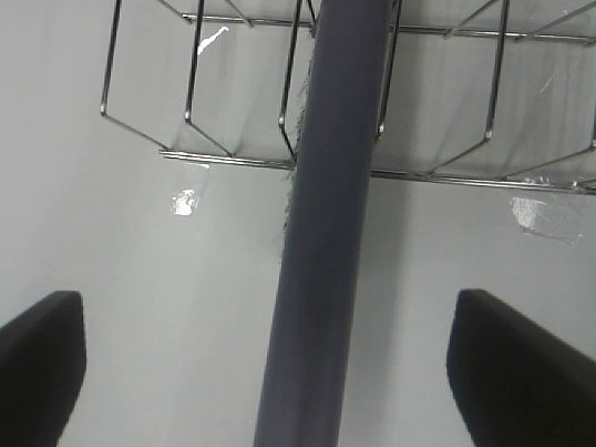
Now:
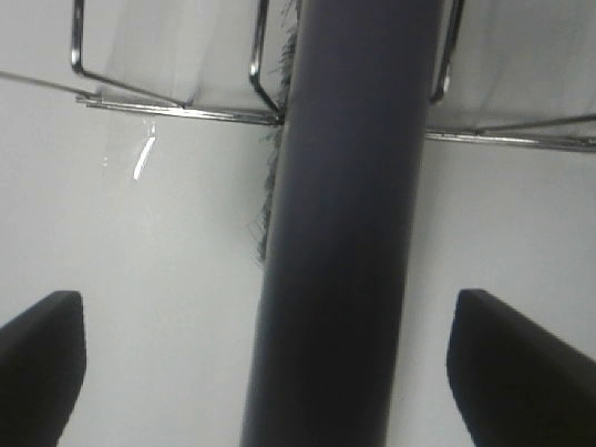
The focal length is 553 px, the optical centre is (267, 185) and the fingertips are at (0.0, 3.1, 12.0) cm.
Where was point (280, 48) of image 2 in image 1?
[296, 118]
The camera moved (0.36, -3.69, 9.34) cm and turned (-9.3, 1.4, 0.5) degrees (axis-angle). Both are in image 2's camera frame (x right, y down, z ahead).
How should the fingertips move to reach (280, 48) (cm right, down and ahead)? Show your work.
Same point in image 1: (296, 118)
Lens distortion: small
Without the rotation = (296, 118) rotated by (9.3, -1.4, -0.5) degrees = (282, 24)
Parallax in y = 24 − 48 = -24 px
Pixels from centre = 24 − 185 = -161 px
Depth = (focal length × move down − pixels from centre × move ahead) / parallax = (553 × (-3.69) − (-161) × 9.34) / (-24) = (-2040.57 − (-1503.74)) / (-24) = -536.83 / (-24) = 22.4 cm
Right of the camera = (x − centre x) × depth / focal length = (280 − 267) × 22.4 / 553 = 0.5 cm
Down from the camera = (y − centre y) × depth / focal length = (48 − 185) × 22.4 / 553 = -5.5 cm
From the fingertips = (right, down, depth) − fingertips = (0.5, -5.5, 22.4) − (0.0, 3.1, 12.0) = (0.5, -8.6, 10.4) cm
If I closed now, would that point be between the fingertips? no
